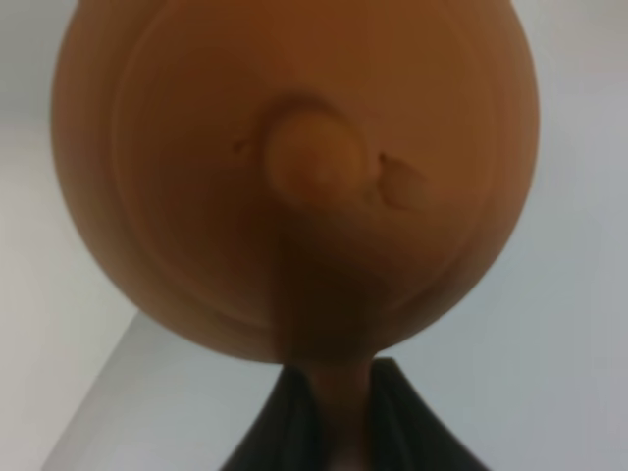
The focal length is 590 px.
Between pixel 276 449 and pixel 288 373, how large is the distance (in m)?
0.025

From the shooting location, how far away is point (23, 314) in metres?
0.250

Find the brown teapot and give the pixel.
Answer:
[295, 167]

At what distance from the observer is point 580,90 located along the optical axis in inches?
8.70

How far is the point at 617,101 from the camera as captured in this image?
8.80 inches

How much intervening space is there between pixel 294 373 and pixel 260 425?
1.7cm

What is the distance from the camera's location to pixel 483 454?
0.295 m

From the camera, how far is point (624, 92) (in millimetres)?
223

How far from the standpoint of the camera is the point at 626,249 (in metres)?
0.251

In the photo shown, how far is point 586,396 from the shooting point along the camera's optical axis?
28.4cm

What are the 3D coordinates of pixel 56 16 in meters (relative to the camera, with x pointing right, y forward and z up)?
(-0.073, 0.171, 0.064)

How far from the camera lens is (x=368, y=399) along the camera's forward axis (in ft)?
0.345

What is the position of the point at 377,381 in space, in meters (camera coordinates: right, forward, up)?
(0.012, 0.105, -0.025)
